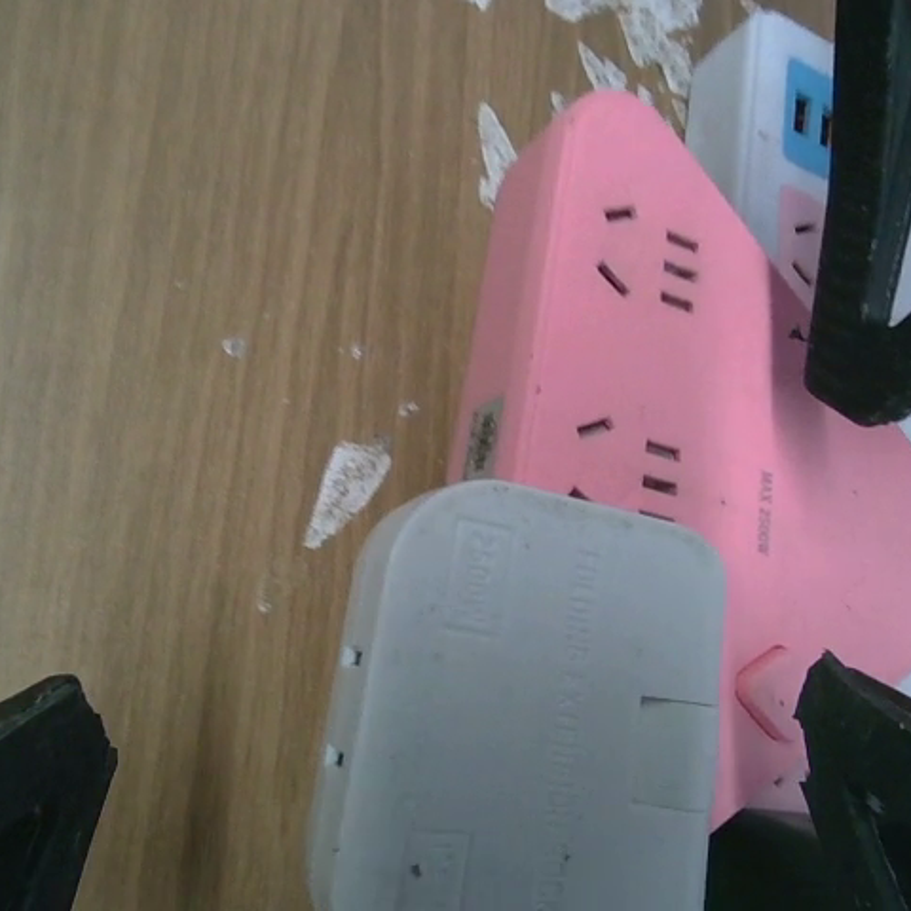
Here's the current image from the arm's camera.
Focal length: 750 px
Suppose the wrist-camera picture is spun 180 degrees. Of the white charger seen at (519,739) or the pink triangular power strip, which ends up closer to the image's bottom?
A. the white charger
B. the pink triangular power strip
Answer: B. the pink triangular power strip
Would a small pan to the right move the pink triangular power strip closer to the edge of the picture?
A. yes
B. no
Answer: B. no
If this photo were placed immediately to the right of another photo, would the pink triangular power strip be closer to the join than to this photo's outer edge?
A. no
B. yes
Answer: A. no
